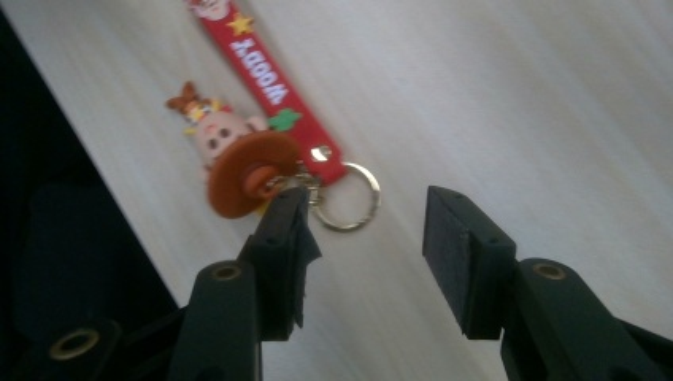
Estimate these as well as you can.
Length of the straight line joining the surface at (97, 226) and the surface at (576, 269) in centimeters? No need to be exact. Close to 25 cm.
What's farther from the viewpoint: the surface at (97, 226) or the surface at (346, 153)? The surface at (97, 226), by depth.
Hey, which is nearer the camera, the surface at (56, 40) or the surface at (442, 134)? The closer one is the surface at (442, 134).
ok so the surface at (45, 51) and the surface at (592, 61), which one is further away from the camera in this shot The surface at (45, 51) is farther.
